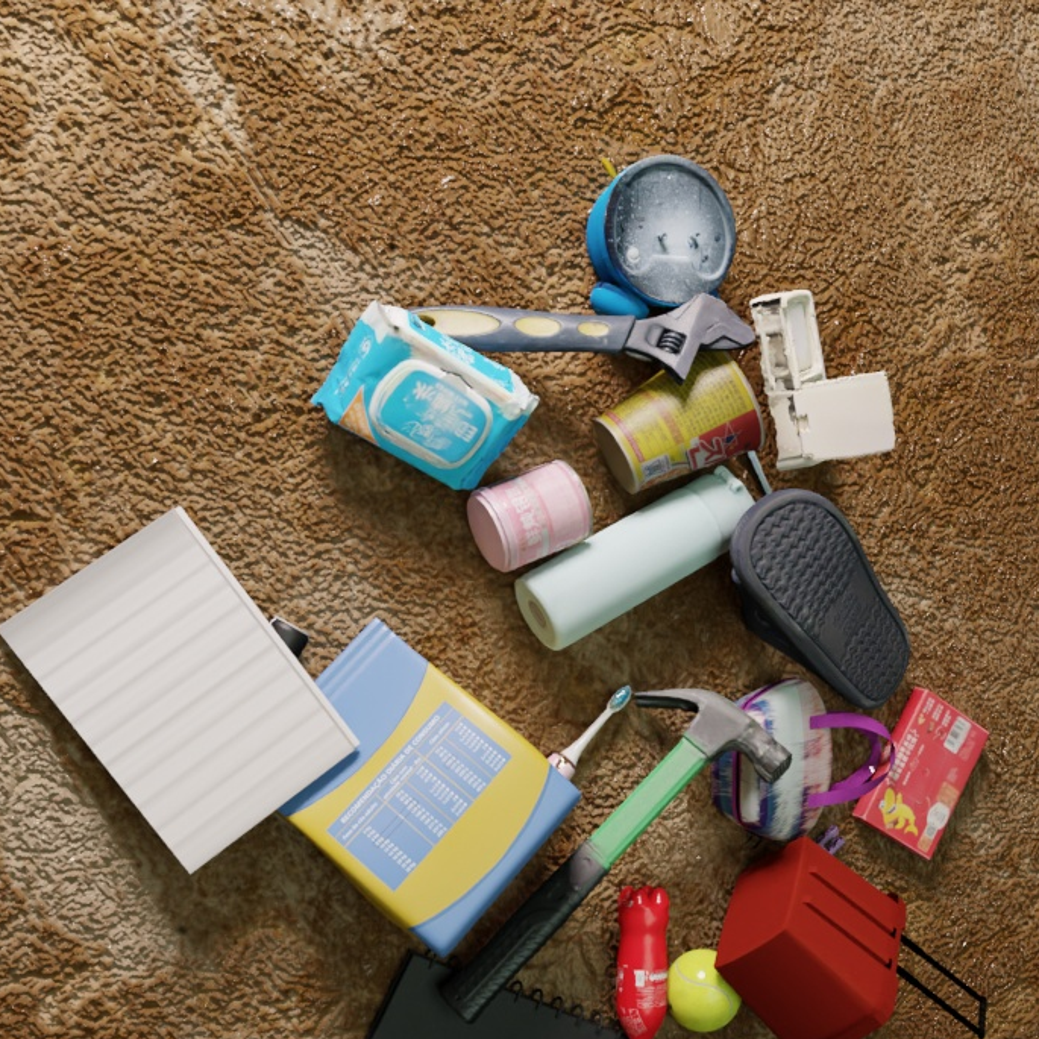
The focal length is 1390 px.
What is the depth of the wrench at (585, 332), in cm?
105.3
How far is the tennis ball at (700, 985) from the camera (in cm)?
115.2
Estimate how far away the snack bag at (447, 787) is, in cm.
102.0
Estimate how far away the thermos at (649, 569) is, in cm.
111.0
